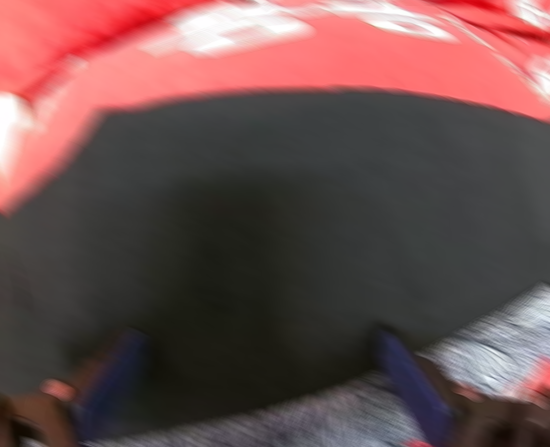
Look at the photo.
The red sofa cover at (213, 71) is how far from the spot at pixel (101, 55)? Approx. 23.0 cm.
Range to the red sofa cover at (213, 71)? Approx. 19.3 cm.
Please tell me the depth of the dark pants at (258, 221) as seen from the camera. Approx. 12.1 cm.
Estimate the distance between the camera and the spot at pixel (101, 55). Approx. 27.4 cm.
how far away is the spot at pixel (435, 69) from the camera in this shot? Approx. 18.9 cm.
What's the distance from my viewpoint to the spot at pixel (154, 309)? Approx. 10.4 cm.
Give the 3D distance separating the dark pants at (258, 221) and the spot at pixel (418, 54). Approx. 22.9 cm.
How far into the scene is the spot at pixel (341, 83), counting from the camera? Approx. 17.3 cm.
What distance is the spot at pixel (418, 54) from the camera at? Approx. 20.2 cm.
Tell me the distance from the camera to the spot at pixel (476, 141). Approx. 14.5 cm.
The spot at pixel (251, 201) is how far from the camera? Approx. 12.4 cm.
